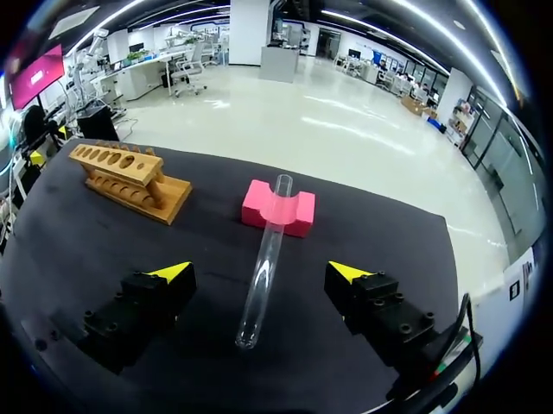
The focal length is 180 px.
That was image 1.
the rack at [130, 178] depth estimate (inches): 5.9
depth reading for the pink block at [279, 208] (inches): 8.5
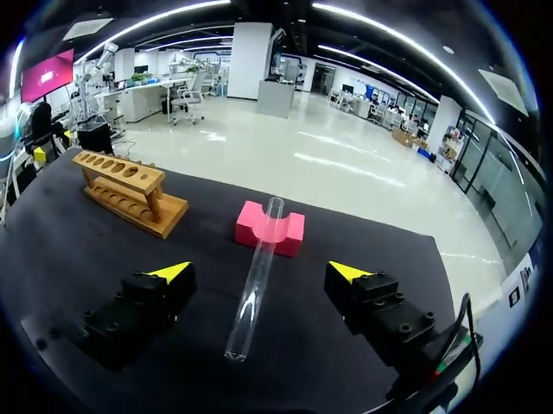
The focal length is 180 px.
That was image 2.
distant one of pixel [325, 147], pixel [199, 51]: pixel [199, 51]
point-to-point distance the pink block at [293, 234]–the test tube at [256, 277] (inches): 2.5
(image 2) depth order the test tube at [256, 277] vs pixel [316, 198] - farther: pixel [316, 198]
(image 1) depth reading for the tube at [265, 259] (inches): 7.3
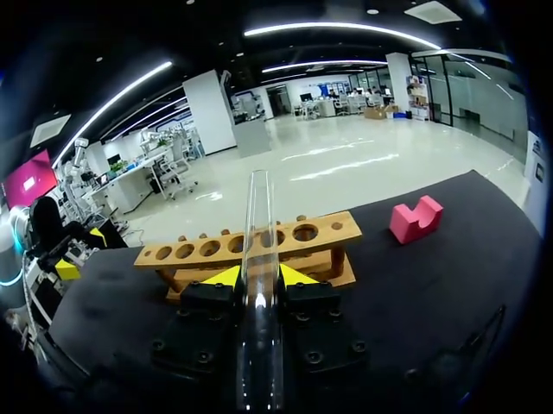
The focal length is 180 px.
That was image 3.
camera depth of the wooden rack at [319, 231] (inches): 5.8
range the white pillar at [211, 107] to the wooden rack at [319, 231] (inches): 196.1
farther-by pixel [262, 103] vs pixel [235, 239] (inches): 208.0
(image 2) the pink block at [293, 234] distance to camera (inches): 8.1
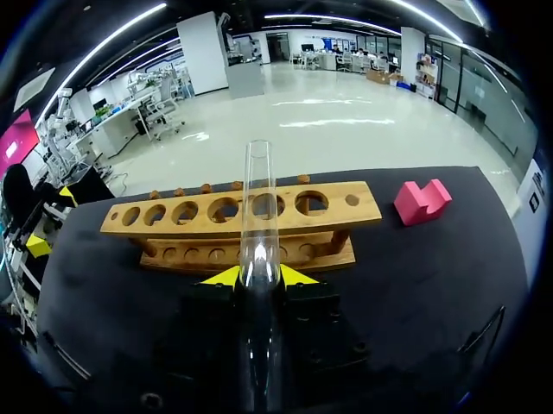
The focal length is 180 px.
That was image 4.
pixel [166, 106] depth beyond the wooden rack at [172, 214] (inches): 88.3
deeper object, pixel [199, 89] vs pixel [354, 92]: pixel [199, 89]
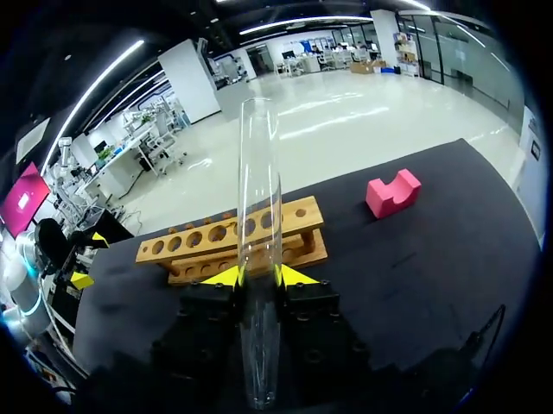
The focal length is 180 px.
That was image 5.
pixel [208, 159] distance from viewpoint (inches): 98.1
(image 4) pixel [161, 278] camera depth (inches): 6.7
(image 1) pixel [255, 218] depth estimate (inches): 8.3
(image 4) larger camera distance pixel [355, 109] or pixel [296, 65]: pixel [296, 65]
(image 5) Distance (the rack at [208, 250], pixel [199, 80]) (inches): 194.1
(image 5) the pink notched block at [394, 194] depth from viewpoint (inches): 8.4
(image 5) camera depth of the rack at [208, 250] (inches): 6.8
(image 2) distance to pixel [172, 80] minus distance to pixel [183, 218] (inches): 106.4
